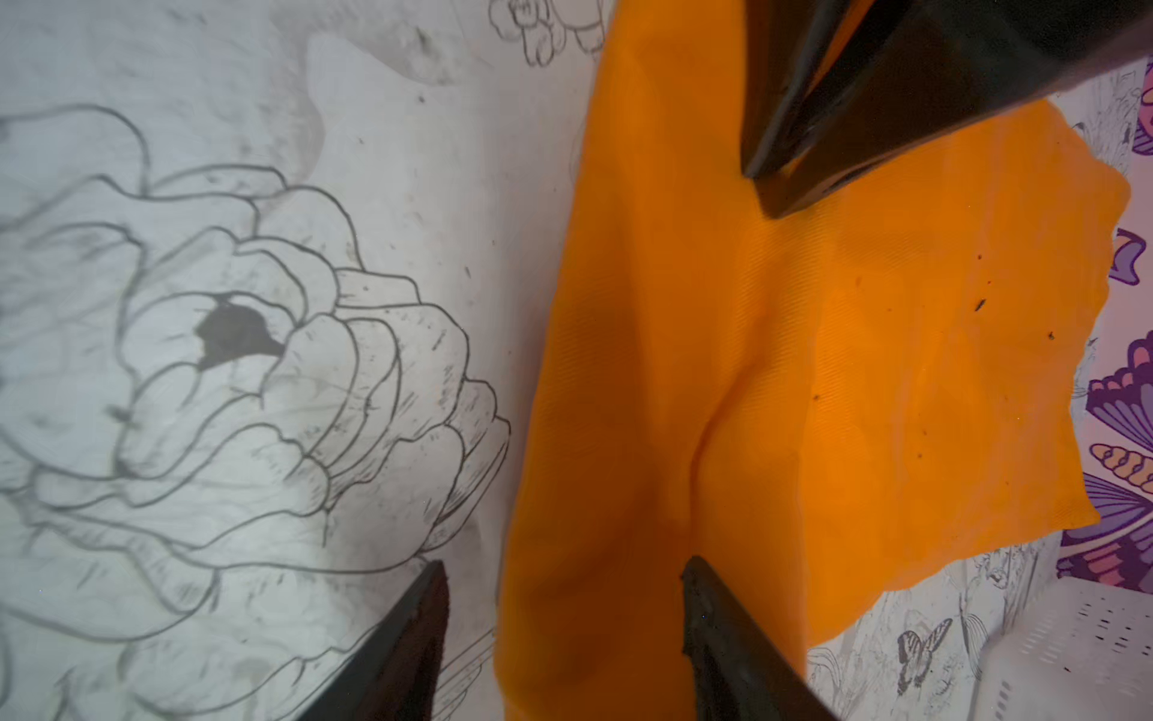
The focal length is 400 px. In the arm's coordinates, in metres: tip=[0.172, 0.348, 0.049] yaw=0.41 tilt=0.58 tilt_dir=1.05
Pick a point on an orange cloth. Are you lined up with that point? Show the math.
Orange cloth: pixel (802, 407)
Going straight down, the gripper lands at: (533, 535)
Gap right in the picture ≈ 0.093 m
Gap up in the picture ≈ 0.028 m
Picture right, in the arm's axes = (cos(yaw), sin(yaw)) = (cos(0.41), sin(0.41)) = (0.917, 0.399)
Picture up, in the arm's axes = (-sin(yaw), cos(yaw)) = (-0.399, 0.917)
Move = gap right · picture right + gap up · picture up = 0.093 · (0.917, 0.399) + 0.028 · (-0.399, 0.917) = (0.074, 0.063) m
New position = tip + move = (0.172, 0.348) + (0.074, 0.063) = (0.246, 0.411) m
Length of the move = √(0.074² + 0.063²) = 0.097 m
Lined up (within 0.02 m)? 0.097 ≥ 0.02, so no
